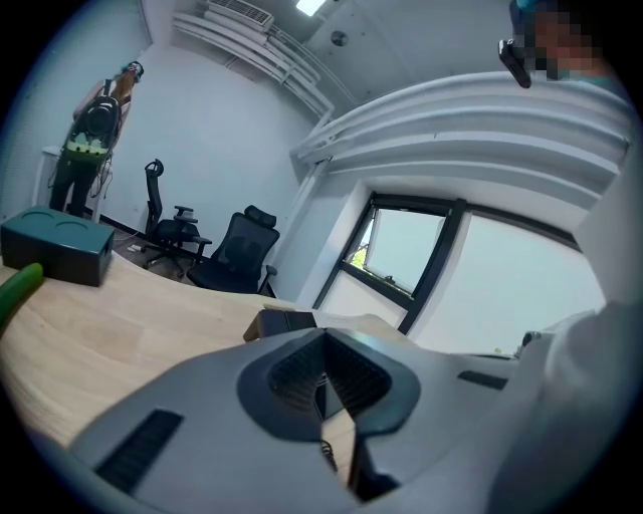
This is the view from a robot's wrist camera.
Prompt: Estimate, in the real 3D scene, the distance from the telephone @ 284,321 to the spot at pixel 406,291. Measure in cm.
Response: Approx. 135.0 cm.

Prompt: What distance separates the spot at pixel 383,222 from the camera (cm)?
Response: Approx. 157.0 cm.

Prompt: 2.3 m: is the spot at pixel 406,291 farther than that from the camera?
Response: No.

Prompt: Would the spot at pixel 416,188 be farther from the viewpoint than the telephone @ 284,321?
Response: Yes.

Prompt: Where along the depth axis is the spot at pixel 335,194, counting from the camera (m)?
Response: Approx. 1.645 m.

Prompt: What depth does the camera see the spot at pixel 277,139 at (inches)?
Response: Approx. 69.4 in.

